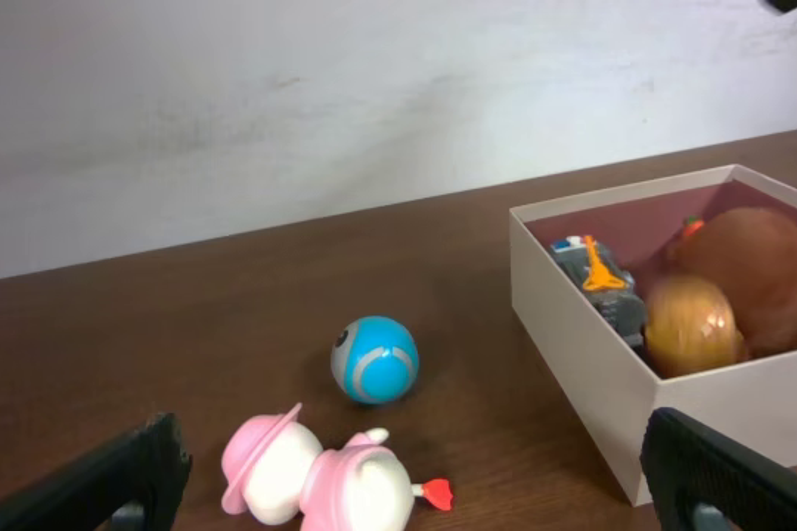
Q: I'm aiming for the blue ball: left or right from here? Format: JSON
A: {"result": "left"}
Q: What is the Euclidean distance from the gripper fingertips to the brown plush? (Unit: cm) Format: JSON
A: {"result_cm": 30.0}
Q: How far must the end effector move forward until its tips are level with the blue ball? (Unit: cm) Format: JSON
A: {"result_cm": 17.5}
